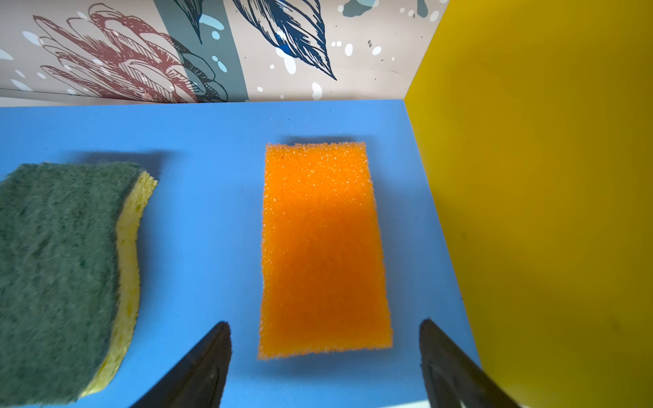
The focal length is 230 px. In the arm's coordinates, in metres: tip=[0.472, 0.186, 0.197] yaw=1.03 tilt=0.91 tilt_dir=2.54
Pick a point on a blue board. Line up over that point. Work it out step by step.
Blue board: at (204, 211)
Spot straight below the gripper: (319, 329)
Error right in the image ≈ -0.076 m
Error up in the image ≈ 0.064 m
Image right, in the arm's axes = (cos(yaw), sin(yaw)) = (cos(1.03), sin(1.03)) = (0.515, 0.857)
Image up, in the arm's axes = (-sin(yaw), cos(yaw)) = (-0.857, 0.515)
Move = error right × image right + error up × image up = -0.076 × (0.515, 0.857) + 0.064 × (-0.857, 0.515) = (-0.094, -0.032) m
New position = tip + move = (0.472, 0.186) + (-0.094, -0.032) = (0.378, 0.154) m
Length of the move = √((-0.094)² + (-0.032)²) = 0.099 m
Already lined up (within 0.02 m)? 0.099 ≥ 0.02, so no
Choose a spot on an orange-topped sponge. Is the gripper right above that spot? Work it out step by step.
Orange-topped sponge: at (322, 247)
Spot straight below the gripper: (319, 329)
Error right in the image ≈ 0.001 m
Error up in the image ≈ 0.038 m
Image right, in the arm's axes = (cos(yaw), sin(yaw)) = (cos(1.03), sin(1.03)) = (0.515, 0.857)
Image up, in the arm's axes = (-sin(yaw), cos(yaw)) = (-0.857, 0.515)
Move = error right × image right + error up × image up = 0.001 × (0.515, 0.857) + 0.038 × (-0.857, 0.515) = (-0.032, 0.020) m
New position = tip + move = (0.472, 0.186) + (-0.032, 0.020) = (0.440, 0.206) m
Length of the move = √((-0.032)² + 0.020²) = 0.038 m
Lined up (within 0.02 m)? 0.038 ≥ 0.02, so no
